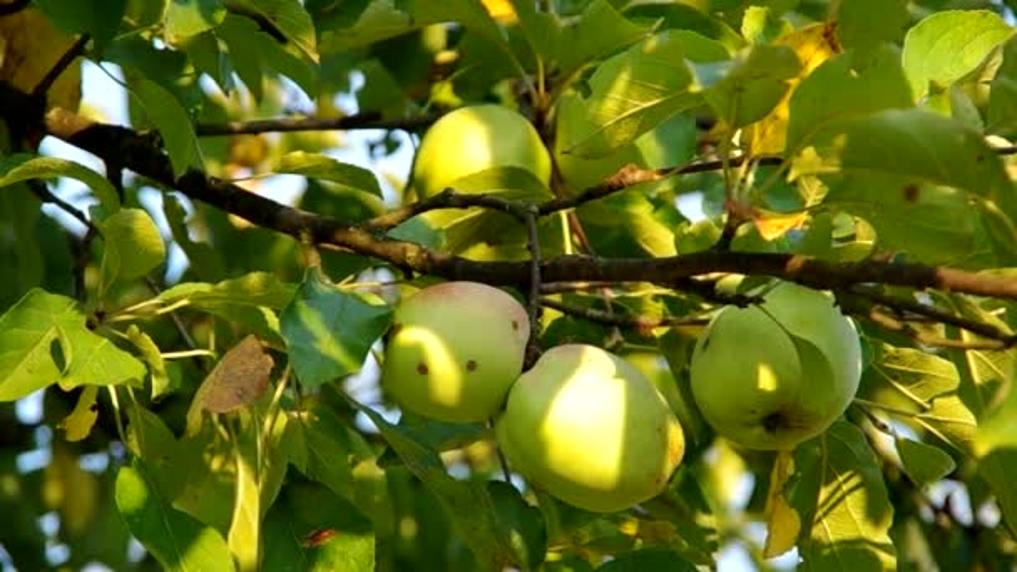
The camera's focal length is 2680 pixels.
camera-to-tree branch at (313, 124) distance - 131 cm
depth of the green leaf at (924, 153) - 88 cm
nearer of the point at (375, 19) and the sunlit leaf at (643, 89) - The sunlit leaf at (643, 89)
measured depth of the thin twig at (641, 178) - 102 cm
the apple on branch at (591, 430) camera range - 97 cm
